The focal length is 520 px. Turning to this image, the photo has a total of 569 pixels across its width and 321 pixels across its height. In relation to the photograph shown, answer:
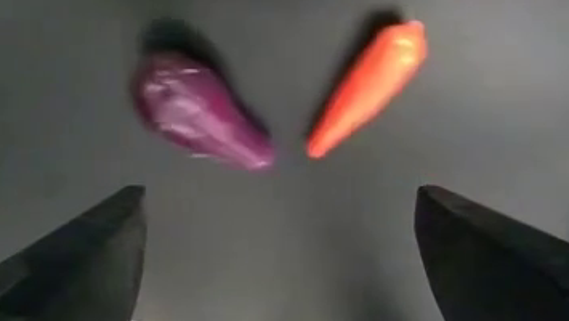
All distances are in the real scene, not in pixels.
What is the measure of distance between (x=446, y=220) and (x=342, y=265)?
0.139m

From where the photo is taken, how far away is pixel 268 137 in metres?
0.189

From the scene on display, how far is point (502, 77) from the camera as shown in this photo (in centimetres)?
18.4

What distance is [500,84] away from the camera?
186 millimetres

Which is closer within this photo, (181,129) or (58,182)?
(181,129)

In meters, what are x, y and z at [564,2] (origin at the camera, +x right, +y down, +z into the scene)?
(0.090, -0.051, 0.171)

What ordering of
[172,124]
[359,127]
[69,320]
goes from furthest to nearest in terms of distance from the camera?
[359,127], [172,124], [69,320]

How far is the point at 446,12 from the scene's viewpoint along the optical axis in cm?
17.0

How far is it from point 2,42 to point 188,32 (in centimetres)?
6.2

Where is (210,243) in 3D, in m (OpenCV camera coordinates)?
(-0.031, 0.034, 0.218)

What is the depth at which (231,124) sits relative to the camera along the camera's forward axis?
0.164 meters

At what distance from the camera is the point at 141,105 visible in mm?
151

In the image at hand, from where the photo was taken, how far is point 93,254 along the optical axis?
0.075 meters

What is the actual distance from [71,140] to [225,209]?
6.5cm

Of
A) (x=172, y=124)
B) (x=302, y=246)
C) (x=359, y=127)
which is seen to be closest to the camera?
(x=172, y=124)

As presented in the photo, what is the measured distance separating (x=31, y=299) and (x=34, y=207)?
0.157m

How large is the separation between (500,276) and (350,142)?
11.7cm

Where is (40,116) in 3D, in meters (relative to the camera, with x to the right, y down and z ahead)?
(-0.087, -0.016, 0.179)

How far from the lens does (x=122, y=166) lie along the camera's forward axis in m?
0.194

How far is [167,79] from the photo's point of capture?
14.8cm

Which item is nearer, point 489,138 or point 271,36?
point 271,36

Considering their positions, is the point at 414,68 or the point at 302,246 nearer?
the point at 414,68
